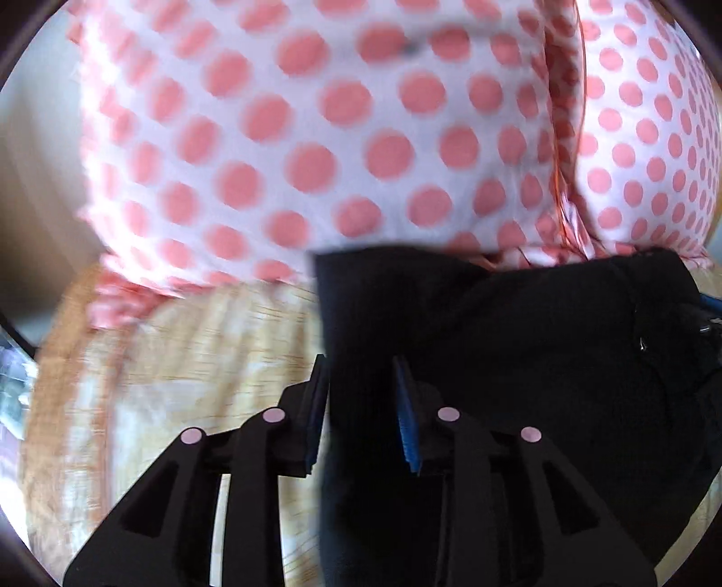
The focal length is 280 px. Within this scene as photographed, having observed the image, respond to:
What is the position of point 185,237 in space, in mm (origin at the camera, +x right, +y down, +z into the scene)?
(-120, -40, 161)

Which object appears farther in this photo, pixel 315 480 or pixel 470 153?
pixel 470 153

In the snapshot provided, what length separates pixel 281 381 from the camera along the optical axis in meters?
0.146

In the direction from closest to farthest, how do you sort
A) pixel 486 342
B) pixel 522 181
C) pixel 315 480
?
pixel 315 480 → pixel 486 342 → pixel 522 181

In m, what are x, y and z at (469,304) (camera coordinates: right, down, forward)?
(0.058, 0.005, 0.139)

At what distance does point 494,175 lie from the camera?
0.156 m

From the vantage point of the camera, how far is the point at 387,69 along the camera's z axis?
0.116 metres

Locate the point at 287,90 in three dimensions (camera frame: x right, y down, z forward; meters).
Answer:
(-0.039, -0.111, 0.118)

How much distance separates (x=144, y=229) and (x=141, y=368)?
103 mm

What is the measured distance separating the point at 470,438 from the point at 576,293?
0.126 m

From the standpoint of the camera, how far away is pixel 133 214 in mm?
146

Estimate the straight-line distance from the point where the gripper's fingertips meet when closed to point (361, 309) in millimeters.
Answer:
28

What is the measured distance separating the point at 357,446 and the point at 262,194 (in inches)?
5.64

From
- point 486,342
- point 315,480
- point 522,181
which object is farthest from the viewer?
point 522,181

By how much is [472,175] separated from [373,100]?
0.250 feet

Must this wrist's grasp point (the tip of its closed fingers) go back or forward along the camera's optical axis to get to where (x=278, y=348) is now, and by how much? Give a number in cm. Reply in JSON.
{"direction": "forward", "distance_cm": 3.0}

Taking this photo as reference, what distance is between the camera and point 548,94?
0.134m

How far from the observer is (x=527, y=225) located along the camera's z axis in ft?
0.592

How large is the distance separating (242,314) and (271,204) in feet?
0.252

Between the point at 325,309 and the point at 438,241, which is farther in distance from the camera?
the point at 438,241

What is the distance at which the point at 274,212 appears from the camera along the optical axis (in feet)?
0.520

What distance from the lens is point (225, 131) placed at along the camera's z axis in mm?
126

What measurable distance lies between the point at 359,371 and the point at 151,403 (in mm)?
144

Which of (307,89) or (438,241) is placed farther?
(438,241)

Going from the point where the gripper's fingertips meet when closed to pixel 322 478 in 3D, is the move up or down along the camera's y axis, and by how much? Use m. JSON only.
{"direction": "down", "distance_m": 0.046}

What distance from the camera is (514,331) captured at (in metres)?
0.129

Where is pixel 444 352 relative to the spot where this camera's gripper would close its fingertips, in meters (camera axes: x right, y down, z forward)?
(0.042, -0.006, 0.000)
